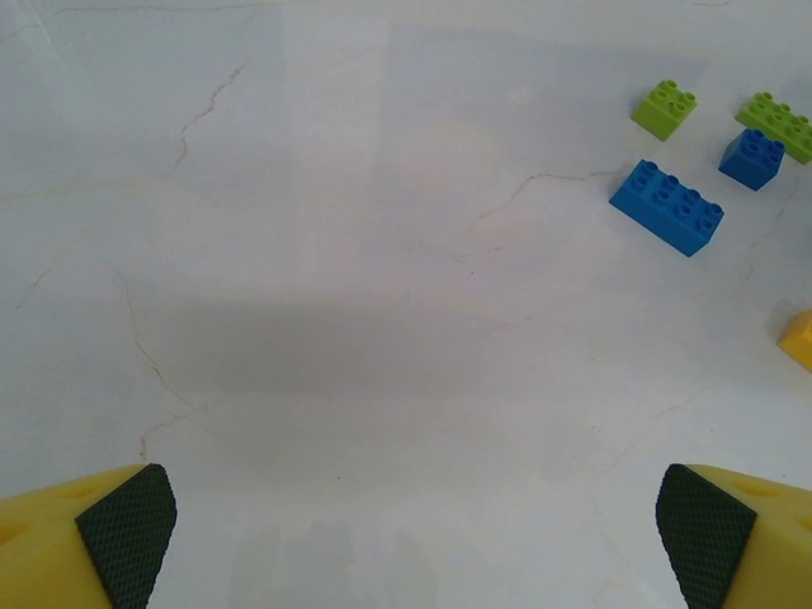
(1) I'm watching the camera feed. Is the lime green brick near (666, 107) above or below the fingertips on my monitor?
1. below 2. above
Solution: 2.
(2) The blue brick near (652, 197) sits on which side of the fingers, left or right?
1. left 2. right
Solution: 2.
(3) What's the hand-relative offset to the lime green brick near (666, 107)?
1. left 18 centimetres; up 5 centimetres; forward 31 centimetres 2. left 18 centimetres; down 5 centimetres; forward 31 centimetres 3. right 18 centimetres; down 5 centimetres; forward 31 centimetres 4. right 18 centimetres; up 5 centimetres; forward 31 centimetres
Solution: 4.
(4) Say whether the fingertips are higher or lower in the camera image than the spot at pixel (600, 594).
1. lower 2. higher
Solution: 2.
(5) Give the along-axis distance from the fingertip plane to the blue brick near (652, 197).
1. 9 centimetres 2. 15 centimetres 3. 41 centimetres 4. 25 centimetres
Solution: 4.
